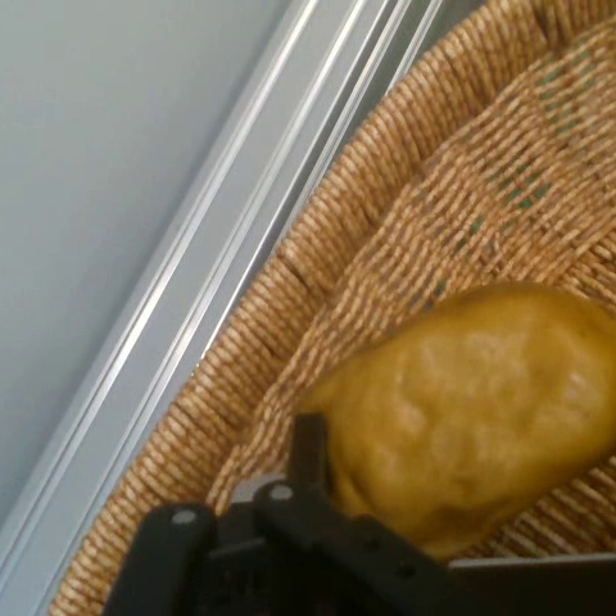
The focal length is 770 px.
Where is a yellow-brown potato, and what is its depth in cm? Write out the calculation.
Position in the image: (490, 401)
Opposite edges: (420, 317), (532, 501)
Size in the image = sqrt((532 - 420)^2 + (501 - 317)^2) = 215 px
Physical size: about 4.7 cm
Distance = focal length * physical size / size in the image = 770 * 4.7 / 215 = 16.8 cm
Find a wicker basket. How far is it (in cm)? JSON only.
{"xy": [558, 146], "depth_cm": 23.4}
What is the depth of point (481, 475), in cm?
16.2
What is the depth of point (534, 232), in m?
0.241
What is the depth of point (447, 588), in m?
0.101
